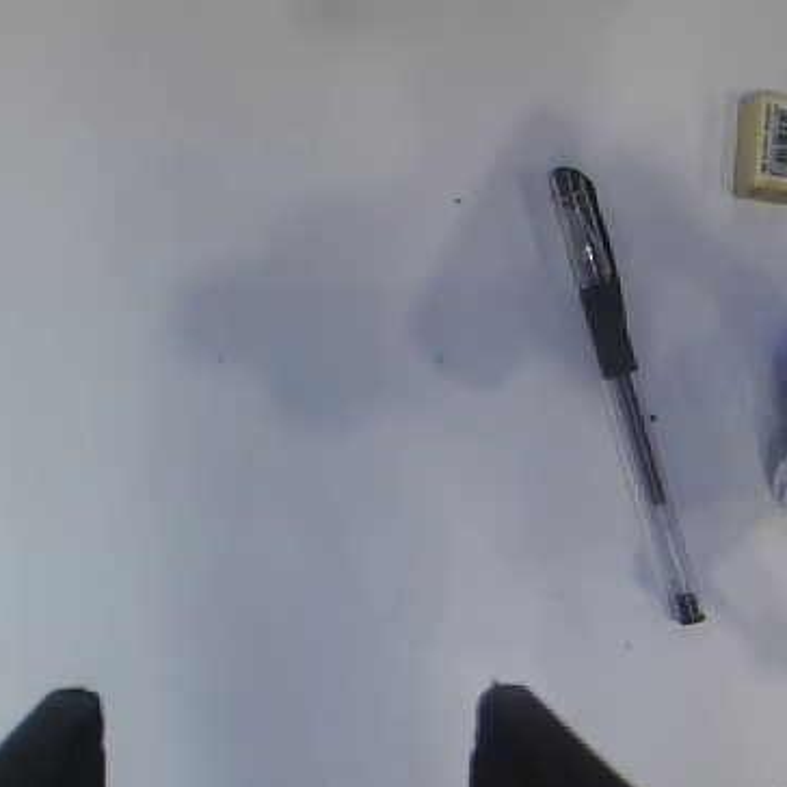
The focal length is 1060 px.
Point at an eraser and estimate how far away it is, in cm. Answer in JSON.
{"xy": [779, 145], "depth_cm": 34.9}
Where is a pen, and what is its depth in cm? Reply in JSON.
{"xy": [621, 390], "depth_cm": 34.5}
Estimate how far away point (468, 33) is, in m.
0.339
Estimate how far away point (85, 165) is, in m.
0.314
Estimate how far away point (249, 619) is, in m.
0.320
